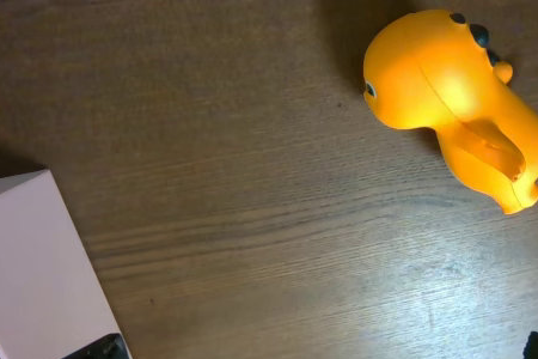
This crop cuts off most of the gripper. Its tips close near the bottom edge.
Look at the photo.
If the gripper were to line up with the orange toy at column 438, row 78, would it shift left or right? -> right
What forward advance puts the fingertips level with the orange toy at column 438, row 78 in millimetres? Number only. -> 139
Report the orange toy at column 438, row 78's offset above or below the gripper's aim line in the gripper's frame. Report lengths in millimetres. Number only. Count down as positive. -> -52
